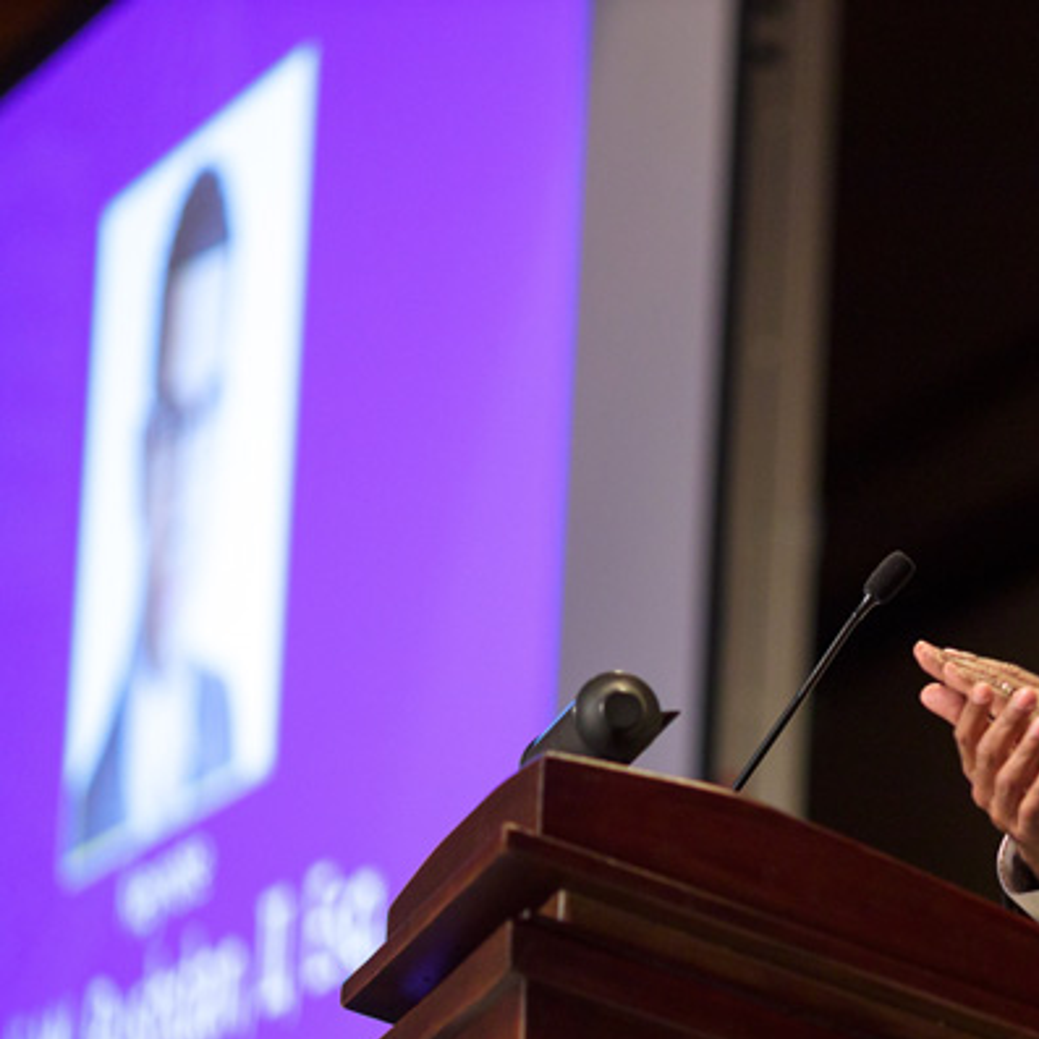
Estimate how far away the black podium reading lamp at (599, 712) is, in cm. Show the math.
Edge pixels: (519, 765), (678, 711)
Actual size parallel to the image plane ≈ 11.2 cm
Size in the image = √((678 − 519)² + (765 − 711)²) = 168 px
Focal length ≈ 8360 px
Distance = focal length × actual size / size in the image = 8360 × 11.2 / 168 = 557.3 cm
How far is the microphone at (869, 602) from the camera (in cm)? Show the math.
Edge pixels: (906, 555), (730, 789)
Actual size parallel to the image plane ≈ 20.1 cm
Size in the image = √((906 − 730)² + (789 − 555)²) = 293 px
Distance = focal length × actual size / size in the image = 8360 × 20.1 / 293 = 573.5 cm
